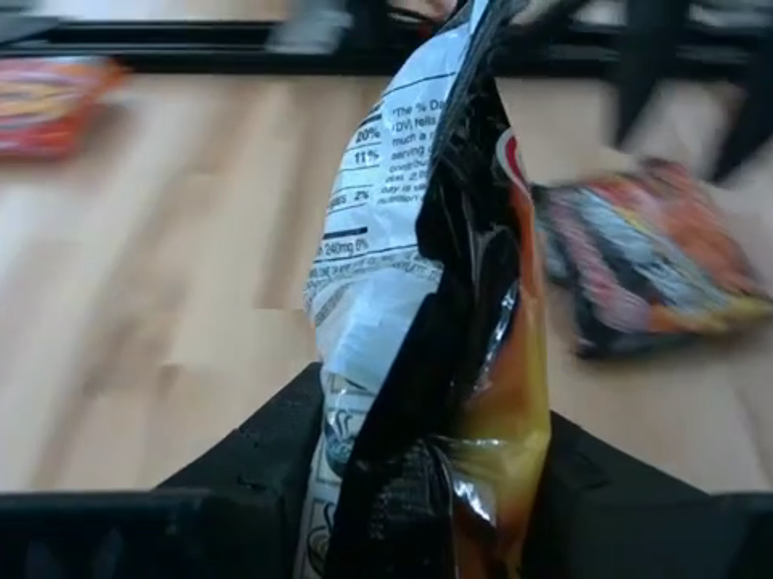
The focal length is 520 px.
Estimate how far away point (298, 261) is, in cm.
34.5
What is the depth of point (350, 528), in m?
0.07
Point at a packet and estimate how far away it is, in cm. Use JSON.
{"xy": [425, 275], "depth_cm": 7.6}
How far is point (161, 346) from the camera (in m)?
0.30
